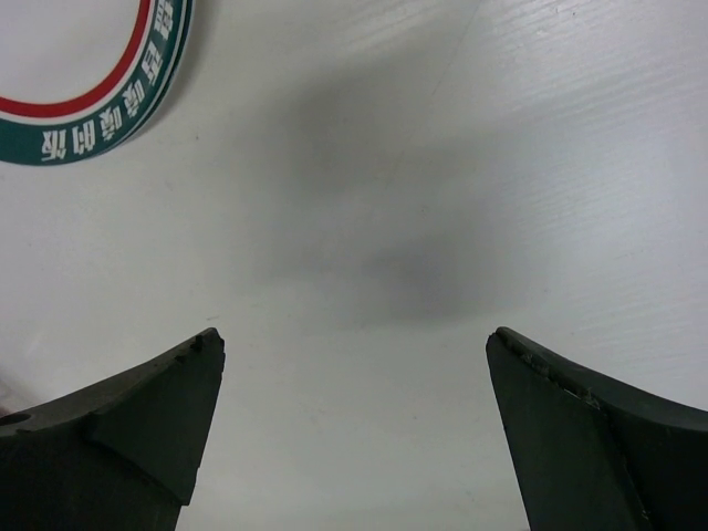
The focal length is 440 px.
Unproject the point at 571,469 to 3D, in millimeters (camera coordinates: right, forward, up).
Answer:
(45, 91, -42)

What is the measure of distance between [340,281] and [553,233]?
0.109 metres

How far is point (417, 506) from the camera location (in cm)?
33.6

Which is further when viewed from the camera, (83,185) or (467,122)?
(83,185)

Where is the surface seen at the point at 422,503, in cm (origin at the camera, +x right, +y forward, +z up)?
(4.8, 33.4, -18.2)

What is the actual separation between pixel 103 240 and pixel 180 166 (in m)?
0.076

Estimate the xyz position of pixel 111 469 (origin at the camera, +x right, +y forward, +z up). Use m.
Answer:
(-0.047, 0.081, -0.038)

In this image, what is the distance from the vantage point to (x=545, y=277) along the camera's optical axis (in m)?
0.213

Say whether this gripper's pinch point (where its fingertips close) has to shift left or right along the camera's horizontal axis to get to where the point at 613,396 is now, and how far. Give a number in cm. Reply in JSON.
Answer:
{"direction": "right", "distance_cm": 5.2}

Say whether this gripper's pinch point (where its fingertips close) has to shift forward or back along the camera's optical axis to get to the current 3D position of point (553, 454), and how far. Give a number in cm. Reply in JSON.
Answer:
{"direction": "back", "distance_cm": 5.0}

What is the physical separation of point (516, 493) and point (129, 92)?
33.8 centimetres

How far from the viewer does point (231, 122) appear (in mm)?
200

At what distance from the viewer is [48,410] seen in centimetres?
8.0

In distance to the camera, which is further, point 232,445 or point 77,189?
point 232,445

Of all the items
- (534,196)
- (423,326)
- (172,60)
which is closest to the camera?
(172,60)

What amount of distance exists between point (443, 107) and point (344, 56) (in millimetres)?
46

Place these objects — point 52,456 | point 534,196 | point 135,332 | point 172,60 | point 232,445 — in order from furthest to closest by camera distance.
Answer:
point 232,445, point 135,332, point 534,196, point 172,60, point 52,456

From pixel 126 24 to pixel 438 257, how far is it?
0.173 m

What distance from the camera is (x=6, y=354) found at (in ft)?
1.061

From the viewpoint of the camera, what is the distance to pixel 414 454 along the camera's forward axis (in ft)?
0.992

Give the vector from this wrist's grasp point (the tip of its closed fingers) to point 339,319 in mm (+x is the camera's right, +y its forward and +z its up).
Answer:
(-10, 101, -6)

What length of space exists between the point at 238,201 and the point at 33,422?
0.159 metres

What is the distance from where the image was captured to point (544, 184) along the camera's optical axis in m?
0.190

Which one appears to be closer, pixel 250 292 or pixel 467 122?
pixel 467 122

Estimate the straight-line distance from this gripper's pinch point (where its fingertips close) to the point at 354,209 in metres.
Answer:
0.082

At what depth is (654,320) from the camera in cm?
21.6

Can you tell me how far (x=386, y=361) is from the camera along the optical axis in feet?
0.855
